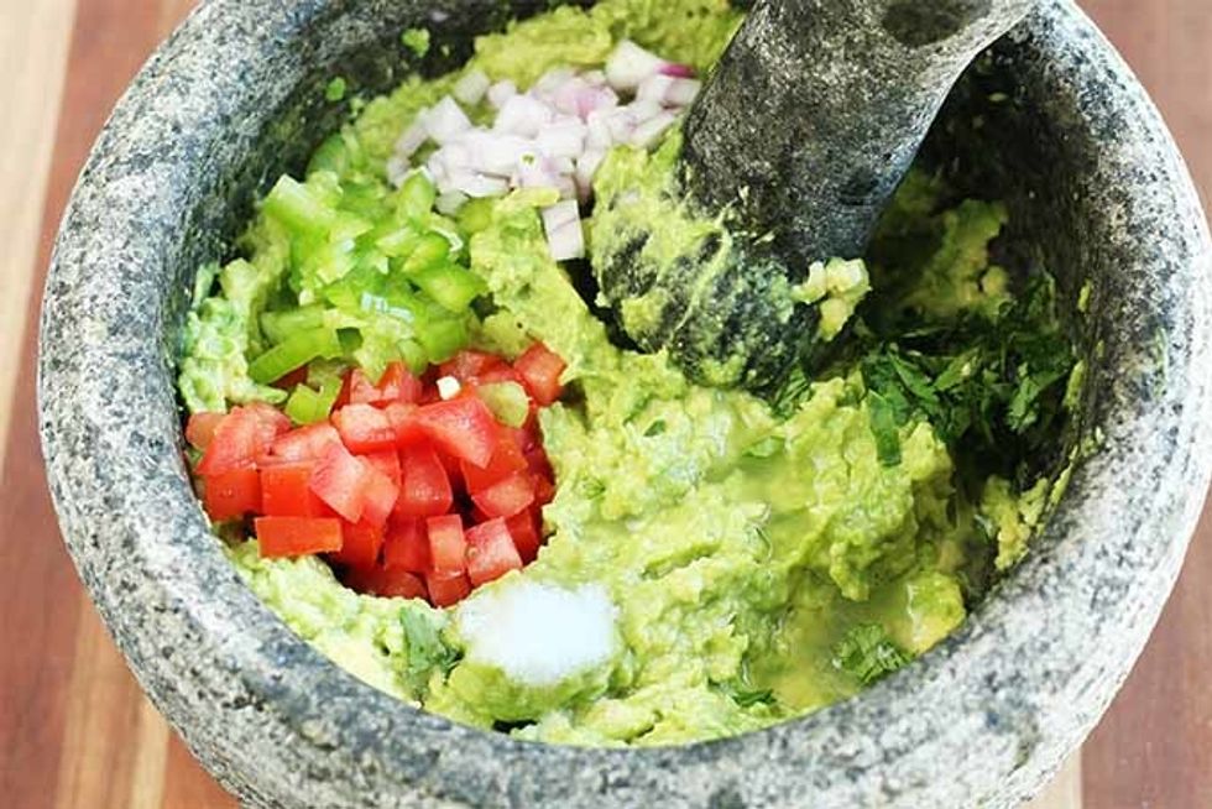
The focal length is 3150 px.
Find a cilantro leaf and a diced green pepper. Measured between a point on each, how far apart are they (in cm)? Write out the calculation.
Cilantro leaf: at (424, 646), depth ≈ 49.3 cm
Diced green pepper: at (294, 354), depth ≈ 51.9 cm
Offset across the image ≈ 5.2 cm
Depth offset = 51.9 - 49.3 = 2.6 cm
Total distance = √(offset across the image² + depth offset²) = √(5.2² + 2.6²) = 5.8 cm
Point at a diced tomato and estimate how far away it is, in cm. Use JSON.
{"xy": [297, 536], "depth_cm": 50.0}
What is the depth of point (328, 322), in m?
0.52
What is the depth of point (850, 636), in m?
0.51
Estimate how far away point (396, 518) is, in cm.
51.4
